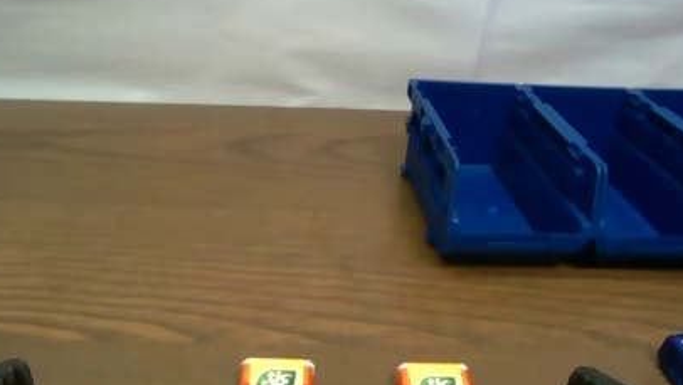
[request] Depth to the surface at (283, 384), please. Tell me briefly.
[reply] About 278 mm.
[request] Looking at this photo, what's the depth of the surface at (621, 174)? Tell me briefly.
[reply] Close to 492 mm.
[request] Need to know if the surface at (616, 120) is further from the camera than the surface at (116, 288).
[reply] Yep.
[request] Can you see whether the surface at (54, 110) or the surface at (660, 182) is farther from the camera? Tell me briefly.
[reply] The surface at (54, 110) is the farther one.
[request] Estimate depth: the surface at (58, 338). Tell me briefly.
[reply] Roughly 304 mm from the viewpoint.
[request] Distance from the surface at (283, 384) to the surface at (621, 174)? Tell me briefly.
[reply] I get 363 mm.
